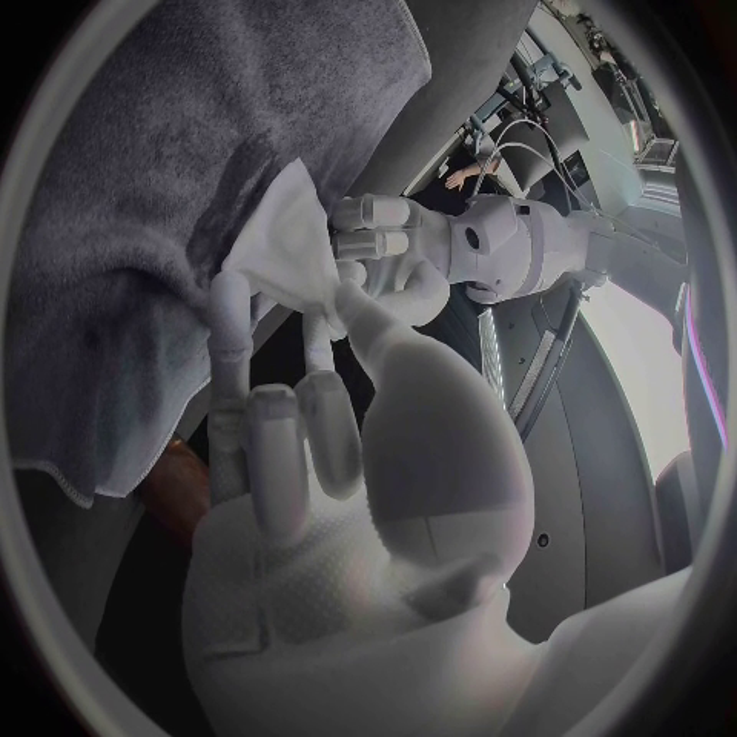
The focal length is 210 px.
Depth to pixel (513,327), please. I need it in centimeters. Answer: ~198 cm
What's the distance from my viewpoint to pixel (313,146)? I need it in centimeters. Answer: ~10 cm
Judging by depth only, is pixel (507,380) nearer to the viewer than pixel (223,232)? True or false? Answer: False
the camera and pixel (510,320) less than 500 cm apart? True or false? Answer: True
the depth at pixel (403,154)? I need it in centimeters. Answer: ~26 cm
Quick one: depth of pixel (487,349)? I need it in centimeters. Answer: ~209 cm
Distance, pixel (510,320) to pixel (313,146)? I need it in centimeters. Answer: ~267 cm
